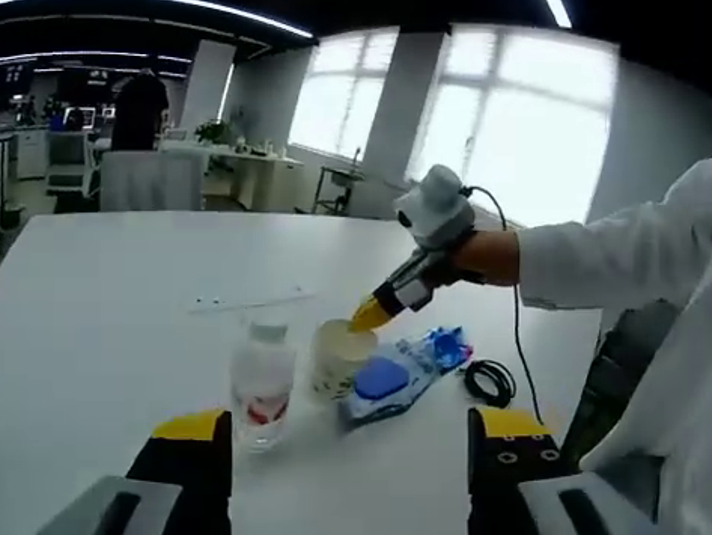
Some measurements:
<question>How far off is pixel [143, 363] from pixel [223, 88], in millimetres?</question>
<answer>6082 mm</answer>
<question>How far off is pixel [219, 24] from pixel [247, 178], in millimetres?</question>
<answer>2898 mm</answer>
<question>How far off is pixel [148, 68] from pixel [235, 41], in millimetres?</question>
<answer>3280 mm</answer>
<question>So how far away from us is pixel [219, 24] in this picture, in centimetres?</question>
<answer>365 cm</answer>
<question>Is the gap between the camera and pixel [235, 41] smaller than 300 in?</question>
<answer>yes</answer>
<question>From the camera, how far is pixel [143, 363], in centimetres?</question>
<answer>35 cm</answer>
